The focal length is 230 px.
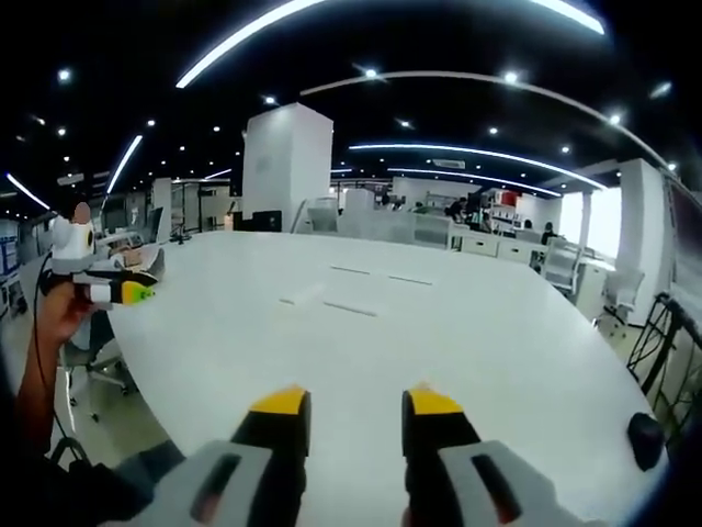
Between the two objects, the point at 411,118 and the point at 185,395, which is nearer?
the point at 185,395

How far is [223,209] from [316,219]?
5.17 m

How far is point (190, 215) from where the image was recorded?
608.0 centimetres

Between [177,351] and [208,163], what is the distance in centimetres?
664.9

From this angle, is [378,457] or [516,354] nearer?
[378,457]

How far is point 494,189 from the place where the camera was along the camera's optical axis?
498.5 cm

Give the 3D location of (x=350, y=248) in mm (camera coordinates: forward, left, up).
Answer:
(1039, 13, 137)

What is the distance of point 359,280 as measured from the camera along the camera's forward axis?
0.59 metres

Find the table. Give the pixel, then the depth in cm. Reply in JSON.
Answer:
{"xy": [494, 351], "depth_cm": 28.9}

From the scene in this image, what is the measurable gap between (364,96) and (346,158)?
2736 mm

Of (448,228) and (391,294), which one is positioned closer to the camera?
(391,294)

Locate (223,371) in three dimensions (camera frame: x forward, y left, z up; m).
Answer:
(0.232, 0.157, -0.111)

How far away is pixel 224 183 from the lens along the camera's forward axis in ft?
20.09

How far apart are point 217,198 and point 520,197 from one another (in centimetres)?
896.7

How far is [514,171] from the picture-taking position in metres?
4.52

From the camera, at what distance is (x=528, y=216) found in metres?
4.79

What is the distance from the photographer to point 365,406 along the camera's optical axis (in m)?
0.21

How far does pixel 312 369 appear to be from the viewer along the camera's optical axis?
0.26 m
